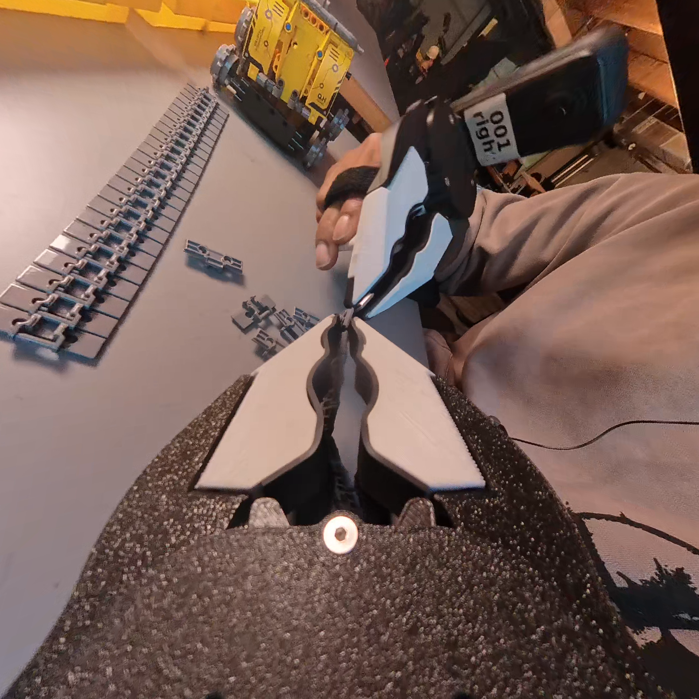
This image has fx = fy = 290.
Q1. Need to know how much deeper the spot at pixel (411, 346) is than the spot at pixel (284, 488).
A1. ~26.7 cm.

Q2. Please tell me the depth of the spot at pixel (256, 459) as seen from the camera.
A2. ~7.0 cm.

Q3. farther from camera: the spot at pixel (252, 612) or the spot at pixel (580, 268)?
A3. The spot at pixel (580, 268).

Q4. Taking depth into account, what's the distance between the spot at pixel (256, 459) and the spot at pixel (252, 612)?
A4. ~3.0 cm.

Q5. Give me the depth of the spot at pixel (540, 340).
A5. ~27.3 cm.

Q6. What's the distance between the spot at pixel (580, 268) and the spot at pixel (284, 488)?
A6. ~33.5 cm.

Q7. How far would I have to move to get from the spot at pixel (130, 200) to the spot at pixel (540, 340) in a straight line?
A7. ~33.2 cm.

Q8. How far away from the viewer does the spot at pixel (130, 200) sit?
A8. ~17.3 cm.

